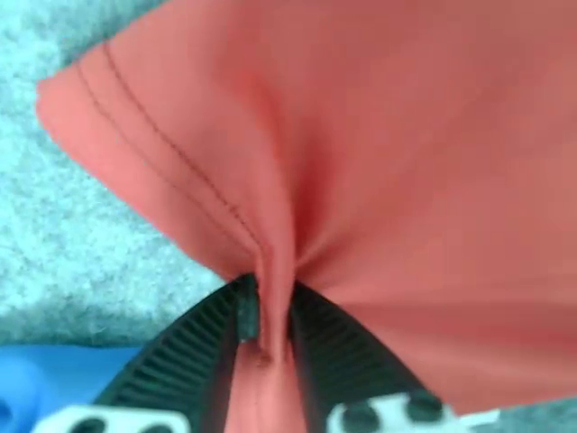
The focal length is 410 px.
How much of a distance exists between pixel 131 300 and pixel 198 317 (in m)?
0.031

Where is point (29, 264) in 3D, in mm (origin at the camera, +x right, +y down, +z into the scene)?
(-75, 14, 119)

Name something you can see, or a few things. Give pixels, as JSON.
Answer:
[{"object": "red shirt", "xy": [380, 145]}]

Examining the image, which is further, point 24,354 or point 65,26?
point 24,354

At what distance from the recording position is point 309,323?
0.109 meters

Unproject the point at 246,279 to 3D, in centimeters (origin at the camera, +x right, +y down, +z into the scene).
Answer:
(-1.2, 1.9, 12.4)

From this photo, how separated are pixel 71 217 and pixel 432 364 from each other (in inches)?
4.79

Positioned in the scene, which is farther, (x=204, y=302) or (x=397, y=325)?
(x=397, y=325)

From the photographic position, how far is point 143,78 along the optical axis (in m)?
0.096

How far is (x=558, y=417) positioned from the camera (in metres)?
0.153

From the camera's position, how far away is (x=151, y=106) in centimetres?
9.9

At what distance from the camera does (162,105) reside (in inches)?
3.91

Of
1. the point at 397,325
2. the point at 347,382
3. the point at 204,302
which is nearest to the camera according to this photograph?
the point at 347,382

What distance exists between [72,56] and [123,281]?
63 millimetres

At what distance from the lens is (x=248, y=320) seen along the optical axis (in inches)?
4.79

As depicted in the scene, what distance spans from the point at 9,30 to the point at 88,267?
6.4 cm

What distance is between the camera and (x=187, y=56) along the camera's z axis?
94 millimetres

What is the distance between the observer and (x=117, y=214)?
0.372 feet
